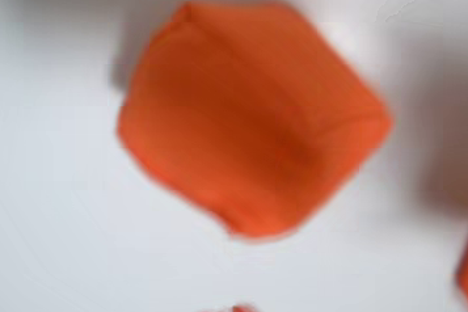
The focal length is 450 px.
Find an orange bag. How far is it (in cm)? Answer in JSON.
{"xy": [248, 117], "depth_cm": 12.2}
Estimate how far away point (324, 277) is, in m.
0.206
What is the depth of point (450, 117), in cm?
17.4
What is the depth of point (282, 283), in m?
0.210
